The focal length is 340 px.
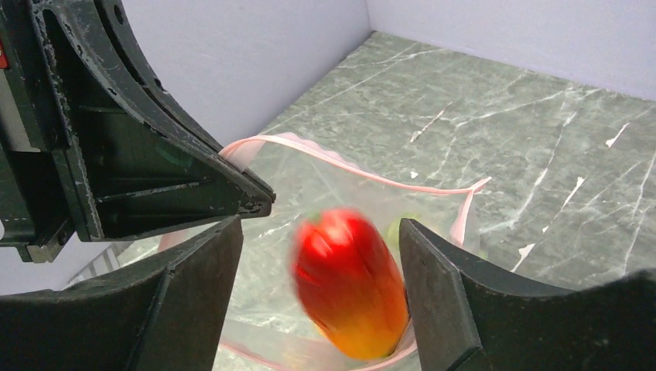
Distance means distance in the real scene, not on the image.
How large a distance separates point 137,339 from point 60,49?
0.106 m

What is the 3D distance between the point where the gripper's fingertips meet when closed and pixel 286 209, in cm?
39.5

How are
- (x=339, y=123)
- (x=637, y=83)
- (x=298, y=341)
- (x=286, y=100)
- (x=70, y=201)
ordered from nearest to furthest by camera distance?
(x=70, y=201) < (x=298, y=341) < (x=637, y=83) < (x=339, y=123) < (x=286, y=100)

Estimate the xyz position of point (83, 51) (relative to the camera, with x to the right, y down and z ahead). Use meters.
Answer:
(-0.085, -0.045, 0.113)

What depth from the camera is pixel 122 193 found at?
0.490 feet

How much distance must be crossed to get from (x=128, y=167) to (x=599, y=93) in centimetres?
59.2

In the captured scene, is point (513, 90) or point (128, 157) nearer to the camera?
point (128, 157)

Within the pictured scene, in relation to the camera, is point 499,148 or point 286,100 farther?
point 286,100

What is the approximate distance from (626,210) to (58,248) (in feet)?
1.665

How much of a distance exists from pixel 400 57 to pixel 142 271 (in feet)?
2.217

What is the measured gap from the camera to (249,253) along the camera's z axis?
0.510 metres

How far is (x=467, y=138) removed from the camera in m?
0.505

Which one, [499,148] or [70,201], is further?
[499,148]

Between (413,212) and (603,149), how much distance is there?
0.255 meters

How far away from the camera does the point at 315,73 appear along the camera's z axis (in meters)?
0.732

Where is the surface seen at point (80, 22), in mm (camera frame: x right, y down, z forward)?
(-87, -55, 113)

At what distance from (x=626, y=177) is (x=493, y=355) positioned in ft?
1.527

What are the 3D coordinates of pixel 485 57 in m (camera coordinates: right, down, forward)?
(0.271, -0.226, 0.596)

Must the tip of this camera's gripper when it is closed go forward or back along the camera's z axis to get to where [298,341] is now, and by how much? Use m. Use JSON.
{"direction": "forward", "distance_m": 0.259}

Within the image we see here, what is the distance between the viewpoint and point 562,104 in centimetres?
48.7

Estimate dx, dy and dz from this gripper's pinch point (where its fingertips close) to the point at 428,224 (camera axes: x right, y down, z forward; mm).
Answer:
(132, 35, 296)

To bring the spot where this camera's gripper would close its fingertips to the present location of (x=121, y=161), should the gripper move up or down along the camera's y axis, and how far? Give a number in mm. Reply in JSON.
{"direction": "up", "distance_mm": 29}

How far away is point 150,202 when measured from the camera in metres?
0.162

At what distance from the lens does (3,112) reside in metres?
0.111

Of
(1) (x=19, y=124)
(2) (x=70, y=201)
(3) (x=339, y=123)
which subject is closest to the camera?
(1) (x=19, y=124)

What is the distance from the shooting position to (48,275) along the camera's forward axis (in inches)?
22.40

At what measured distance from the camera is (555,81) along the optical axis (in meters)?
0.516
